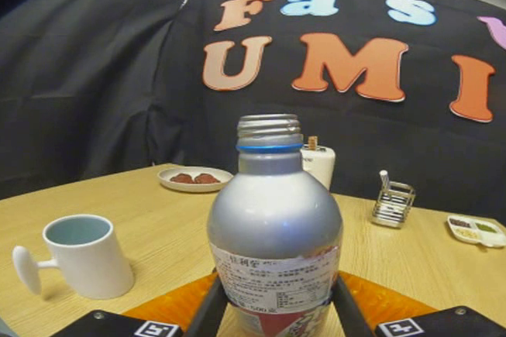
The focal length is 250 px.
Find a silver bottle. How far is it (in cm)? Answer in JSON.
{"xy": [274, 224], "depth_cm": 9.6}
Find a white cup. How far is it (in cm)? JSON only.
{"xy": [87, 256], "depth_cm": 15.8}
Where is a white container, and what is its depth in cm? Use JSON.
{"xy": [321, 163], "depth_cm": 49.5}
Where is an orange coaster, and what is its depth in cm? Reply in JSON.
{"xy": [168, 303], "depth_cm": 10.5}
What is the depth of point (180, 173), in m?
0.644
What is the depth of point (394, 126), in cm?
67.2
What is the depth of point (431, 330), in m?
0.065
